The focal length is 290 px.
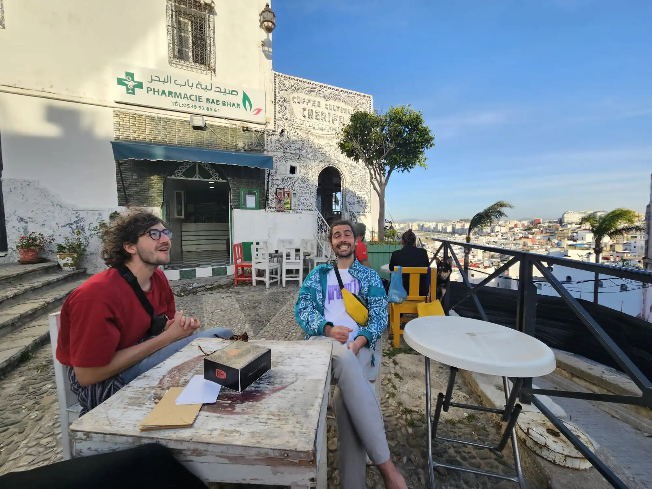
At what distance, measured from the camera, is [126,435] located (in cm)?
89

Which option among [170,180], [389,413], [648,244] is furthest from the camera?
[170,180]

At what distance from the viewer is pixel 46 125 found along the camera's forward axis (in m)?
6.78

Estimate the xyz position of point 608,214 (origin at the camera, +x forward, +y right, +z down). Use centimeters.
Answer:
(1391, 1364, -145)

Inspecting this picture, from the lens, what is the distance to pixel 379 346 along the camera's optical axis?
2.26m

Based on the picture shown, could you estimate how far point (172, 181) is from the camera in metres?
10.9

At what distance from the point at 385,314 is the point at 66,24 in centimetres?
991

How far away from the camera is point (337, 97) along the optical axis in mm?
12172

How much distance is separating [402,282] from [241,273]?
5.11m

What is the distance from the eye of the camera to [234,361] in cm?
114

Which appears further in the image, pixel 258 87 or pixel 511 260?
pixel 258 87

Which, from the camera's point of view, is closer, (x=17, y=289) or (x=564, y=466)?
(x=564, y=466)

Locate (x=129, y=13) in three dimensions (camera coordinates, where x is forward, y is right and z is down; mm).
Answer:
(7375, -5028, -5903)

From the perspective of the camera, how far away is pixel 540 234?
2230 centimetres

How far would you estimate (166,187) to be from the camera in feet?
31.6

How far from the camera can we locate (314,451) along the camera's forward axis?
2.73ft

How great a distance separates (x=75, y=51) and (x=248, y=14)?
4.61 metres

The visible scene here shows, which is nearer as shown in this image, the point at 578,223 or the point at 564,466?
the point at 564,466

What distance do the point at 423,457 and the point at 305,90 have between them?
1210cm

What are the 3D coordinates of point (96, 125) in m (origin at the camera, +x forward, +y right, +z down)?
(7.21, -5.73, -2.97)

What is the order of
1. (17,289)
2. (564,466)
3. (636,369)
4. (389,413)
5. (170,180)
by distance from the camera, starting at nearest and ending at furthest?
1. (636,369)
2. (564,466)
3. (389,413)
4. (17,289)
5. (170,180)

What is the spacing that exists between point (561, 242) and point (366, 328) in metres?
25.4

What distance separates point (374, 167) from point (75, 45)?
8551mm
